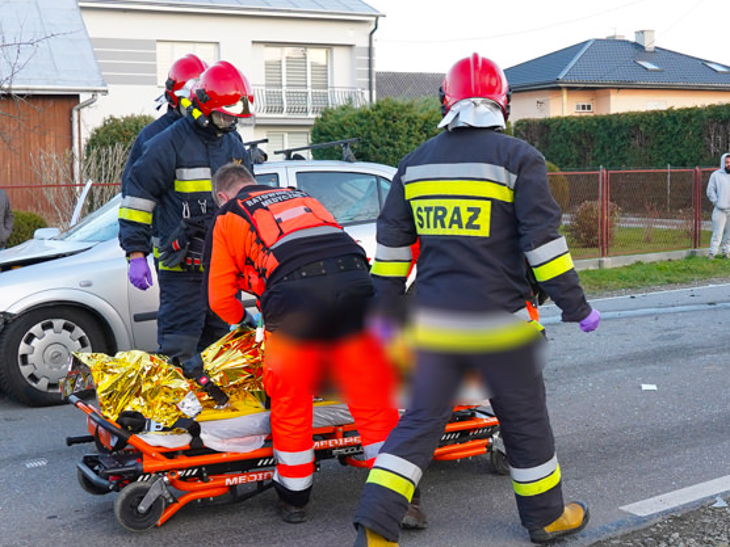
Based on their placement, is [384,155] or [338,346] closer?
[338,346]

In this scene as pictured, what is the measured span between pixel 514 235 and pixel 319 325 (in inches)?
40.4

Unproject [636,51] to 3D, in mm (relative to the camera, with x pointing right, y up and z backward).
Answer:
(13583, 11124, -51498)

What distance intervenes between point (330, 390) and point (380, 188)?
3.54 m

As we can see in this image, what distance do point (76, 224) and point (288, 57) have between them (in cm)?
3082

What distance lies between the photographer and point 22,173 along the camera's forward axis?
88.7 ft

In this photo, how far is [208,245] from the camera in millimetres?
4954

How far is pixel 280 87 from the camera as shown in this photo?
126ft

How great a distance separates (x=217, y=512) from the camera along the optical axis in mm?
5187

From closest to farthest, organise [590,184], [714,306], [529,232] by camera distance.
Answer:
[529,232] < [714,306] < [590,184]

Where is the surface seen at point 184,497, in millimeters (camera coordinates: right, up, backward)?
(-837, -1043, -4848)

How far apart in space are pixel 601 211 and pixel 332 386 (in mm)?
12531

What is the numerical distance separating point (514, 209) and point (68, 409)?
436 centimetres

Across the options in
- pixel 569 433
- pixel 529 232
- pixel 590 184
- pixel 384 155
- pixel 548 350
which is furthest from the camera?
pixel 384 155

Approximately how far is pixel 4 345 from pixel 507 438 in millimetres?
4366

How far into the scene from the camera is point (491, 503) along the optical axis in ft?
17.0

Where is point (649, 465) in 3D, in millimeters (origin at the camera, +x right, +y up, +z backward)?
(1590, -1073, -5692)

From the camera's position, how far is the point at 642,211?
17477 millimetres

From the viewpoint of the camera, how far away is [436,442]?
432 centimetres

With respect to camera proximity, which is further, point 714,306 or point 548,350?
point 714,306

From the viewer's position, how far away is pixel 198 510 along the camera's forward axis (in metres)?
5.20

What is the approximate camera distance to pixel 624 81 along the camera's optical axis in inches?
1837

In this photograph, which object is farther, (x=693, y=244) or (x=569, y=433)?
(x=693, y=244)
